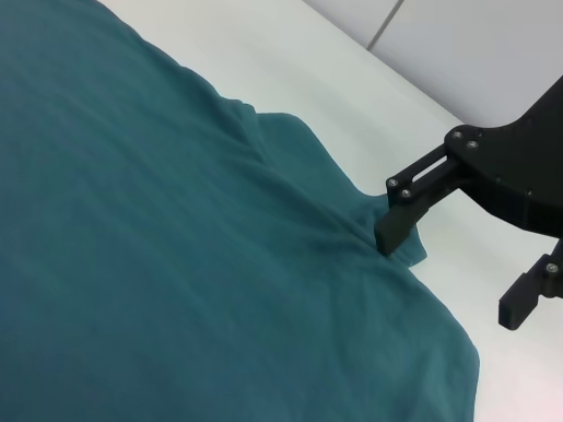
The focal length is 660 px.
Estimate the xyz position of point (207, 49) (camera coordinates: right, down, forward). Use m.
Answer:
(-0.064, -0.140, 0.579)

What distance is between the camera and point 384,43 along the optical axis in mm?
771

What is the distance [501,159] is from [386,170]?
0.866ft

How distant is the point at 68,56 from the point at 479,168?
0.948 feet

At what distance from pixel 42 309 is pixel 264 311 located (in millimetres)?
122

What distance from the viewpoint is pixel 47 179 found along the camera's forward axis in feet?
1.20

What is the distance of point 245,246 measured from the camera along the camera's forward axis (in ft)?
1.32

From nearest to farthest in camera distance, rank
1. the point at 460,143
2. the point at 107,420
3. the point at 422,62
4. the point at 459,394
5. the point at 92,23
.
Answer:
the point at 107,420
the point at 460,143
the point at 459,394
the point at 92,23
the point at 422,62

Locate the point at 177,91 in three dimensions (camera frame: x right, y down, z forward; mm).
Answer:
(-76, -88, 488)

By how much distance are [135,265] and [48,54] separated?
18.3cm

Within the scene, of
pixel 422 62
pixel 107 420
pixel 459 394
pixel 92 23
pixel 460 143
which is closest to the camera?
pixel 107 420

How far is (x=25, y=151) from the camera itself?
0.37 meters

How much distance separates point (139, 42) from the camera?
51.1 centimetres

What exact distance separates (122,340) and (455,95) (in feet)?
1.81

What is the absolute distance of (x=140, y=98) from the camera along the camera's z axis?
46.1 cm

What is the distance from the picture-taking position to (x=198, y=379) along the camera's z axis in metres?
0.32

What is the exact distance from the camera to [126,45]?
501 mm

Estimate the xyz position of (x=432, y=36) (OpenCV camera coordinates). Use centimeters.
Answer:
(16.6, -19.3, 74.5)

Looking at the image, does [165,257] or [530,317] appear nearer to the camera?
[165,257]

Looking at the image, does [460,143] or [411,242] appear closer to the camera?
[460,143]

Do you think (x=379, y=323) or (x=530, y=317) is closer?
(x=379, y=323)

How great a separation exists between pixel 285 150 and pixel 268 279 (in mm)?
139

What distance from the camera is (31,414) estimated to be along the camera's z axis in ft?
0.87
